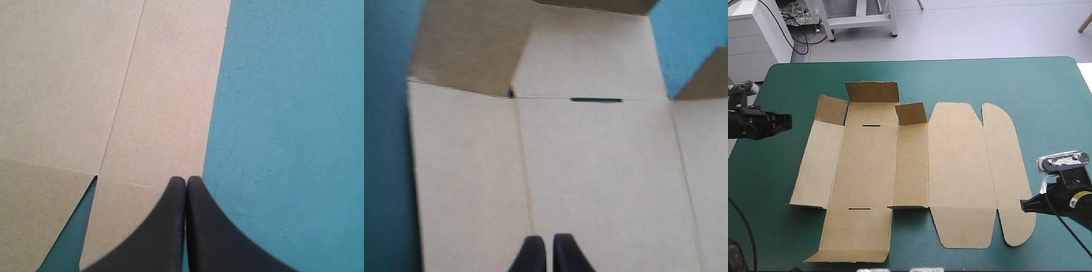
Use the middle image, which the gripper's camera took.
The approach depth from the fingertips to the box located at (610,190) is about 9.5 in.
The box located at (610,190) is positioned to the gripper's right.
